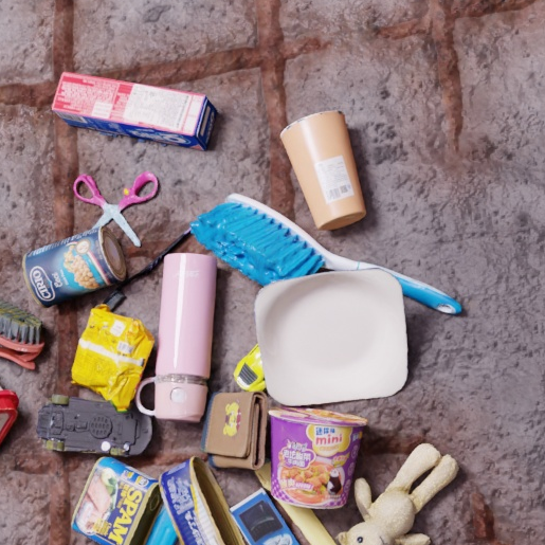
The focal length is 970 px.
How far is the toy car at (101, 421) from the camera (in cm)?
119.7
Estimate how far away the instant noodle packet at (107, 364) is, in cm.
117.4
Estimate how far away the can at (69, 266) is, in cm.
122.0
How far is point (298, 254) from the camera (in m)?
1.09
